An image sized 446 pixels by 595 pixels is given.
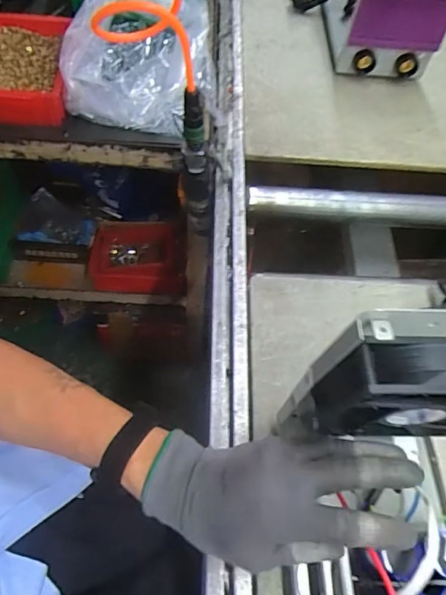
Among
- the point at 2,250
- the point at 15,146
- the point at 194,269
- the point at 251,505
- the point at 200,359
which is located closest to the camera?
the point at 251,505

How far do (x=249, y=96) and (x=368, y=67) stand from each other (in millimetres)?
221

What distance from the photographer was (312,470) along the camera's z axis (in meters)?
0.327

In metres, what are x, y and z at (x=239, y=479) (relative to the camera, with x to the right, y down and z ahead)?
(0.011, 0.128, 0.337)

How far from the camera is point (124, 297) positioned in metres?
0.998

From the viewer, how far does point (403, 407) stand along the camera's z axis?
328 mm

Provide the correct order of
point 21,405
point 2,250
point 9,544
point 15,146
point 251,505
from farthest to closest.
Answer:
point 2,250
point 15,146
point 9,544
point 21,405
point 251,505

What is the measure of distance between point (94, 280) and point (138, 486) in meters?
0.640

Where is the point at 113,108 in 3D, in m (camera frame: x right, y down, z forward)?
(-0.155, -0.266, 0.636)

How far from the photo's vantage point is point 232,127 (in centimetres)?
71.3

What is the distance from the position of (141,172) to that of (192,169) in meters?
0.402

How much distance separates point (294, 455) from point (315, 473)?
2.4 centimetres

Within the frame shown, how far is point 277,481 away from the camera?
32.6cm

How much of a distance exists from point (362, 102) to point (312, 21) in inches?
9.92

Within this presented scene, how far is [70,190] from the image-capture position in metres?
1.043

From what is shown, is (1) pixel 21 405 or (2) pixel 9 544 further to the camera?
(2) pixel 9 544

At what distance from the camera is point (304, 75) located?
792 millimetres

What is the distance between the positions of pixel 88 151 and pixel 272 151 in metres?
0.271

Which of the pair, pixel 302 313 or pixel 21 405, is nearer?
pixel 21 405

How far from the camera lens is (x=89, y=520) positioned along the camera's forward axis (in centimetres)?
52.0

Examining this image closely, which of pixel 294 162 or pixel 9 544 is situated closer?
pixel 9 544

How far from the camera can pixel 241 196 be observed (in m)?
0.650

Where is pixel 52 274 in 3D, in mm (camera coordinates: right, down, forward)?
(-372, -52, 998)
